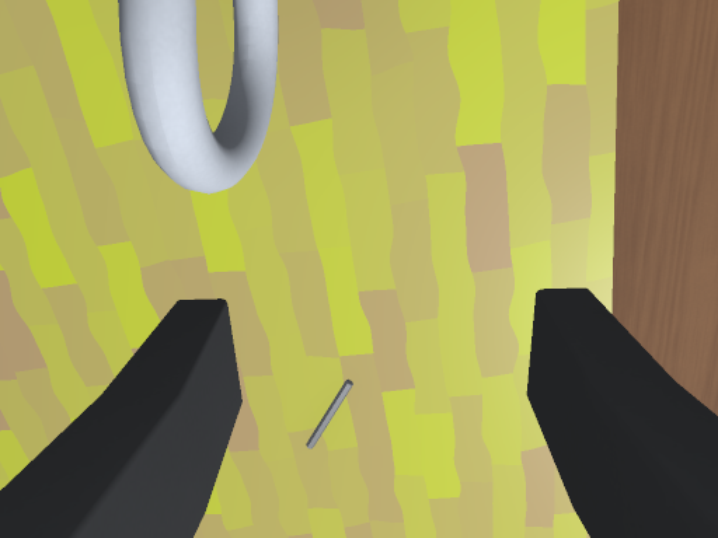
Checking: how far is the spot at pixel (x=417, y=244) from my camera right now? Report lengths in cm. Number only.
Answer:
17.4
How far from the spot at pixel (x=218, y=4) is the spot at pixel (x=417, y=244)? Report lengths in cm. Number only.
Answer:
8.5
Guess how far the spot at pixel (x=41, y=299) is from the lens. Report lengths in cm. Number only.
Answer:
19.1
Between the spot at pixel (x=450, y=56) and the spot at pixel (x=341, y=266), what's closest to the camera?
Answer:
spot at pixel (x=450, y=56)
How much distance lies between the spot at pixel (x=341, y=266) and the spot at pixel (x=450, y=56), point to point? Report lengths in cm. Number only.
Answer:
6.8
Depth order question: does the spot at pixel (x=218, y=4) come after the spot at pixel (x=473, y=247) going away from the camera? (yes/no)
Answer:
no
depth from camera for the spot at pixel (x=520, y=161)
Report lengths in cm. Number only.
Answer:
16.2
